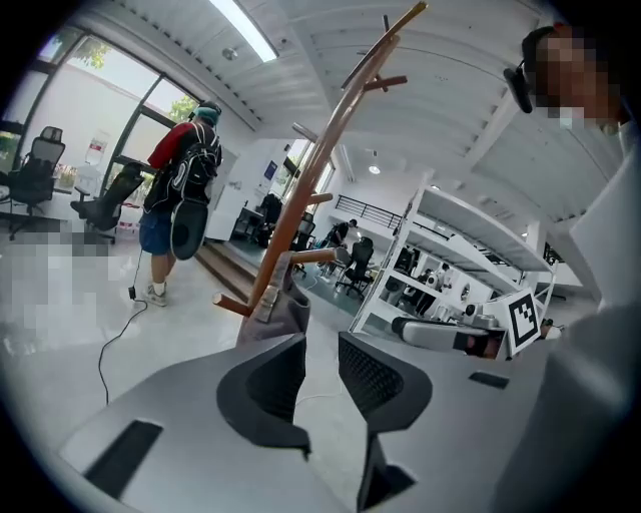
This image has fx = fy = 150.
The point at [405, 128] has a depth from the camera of 154 cm.
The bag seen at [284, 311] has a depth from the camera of 21 cm.
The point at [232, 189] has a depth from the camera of 245 cm.
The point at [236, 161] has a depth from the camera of 250 cm.
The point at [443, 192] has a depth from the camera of 109 cm.
